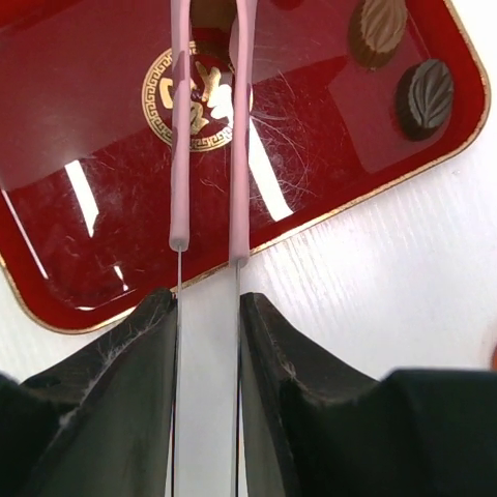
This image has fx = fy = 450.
How far should the jaws open to grab the chocolate chunk near x=425, y=90? -> Roughly 2.5 cm
what depth is the gold emblem at -> Roughly 22.2 cm
If I drew a straight line from the red tray near x=40, y=71 to the gold emblem near x=211, y=88, how long would it be? -> Roughly 8.8 cm
